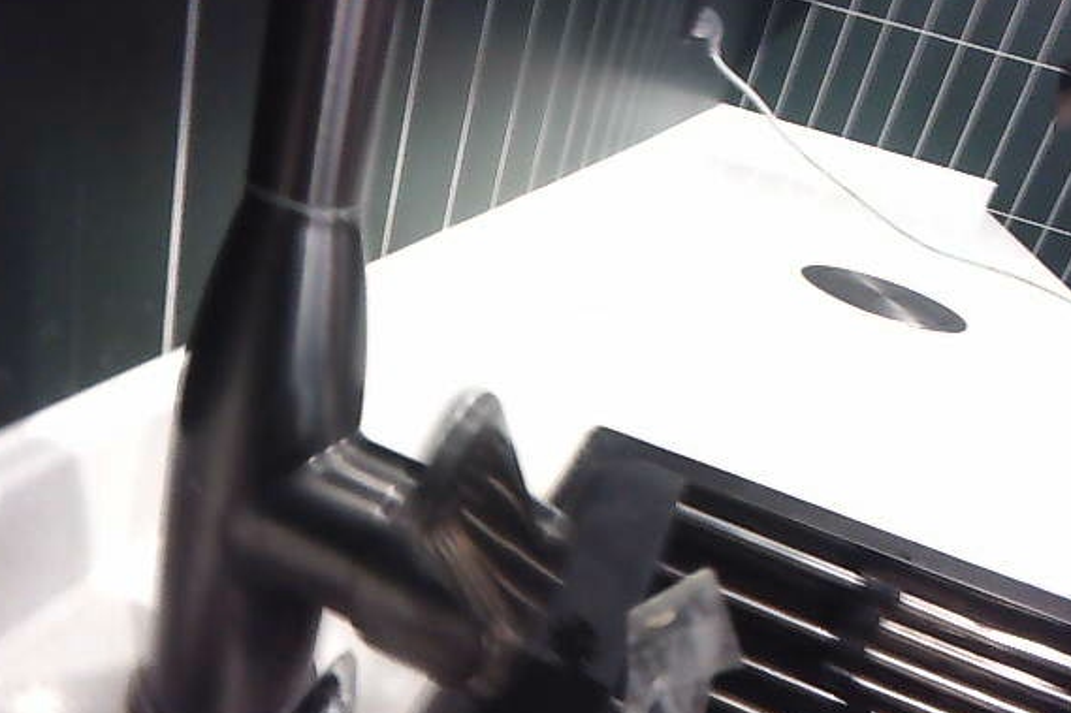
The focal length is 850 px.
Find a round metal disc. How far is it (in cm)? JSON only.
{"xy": [872, 294], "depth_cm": 86.2}
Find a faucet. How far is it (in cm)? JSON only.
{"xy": [294, 520], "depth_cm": 18.2}
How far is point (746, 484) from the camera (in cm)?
41.8
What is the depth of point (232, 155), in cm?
27.6
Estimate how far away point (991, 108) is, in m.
1.769
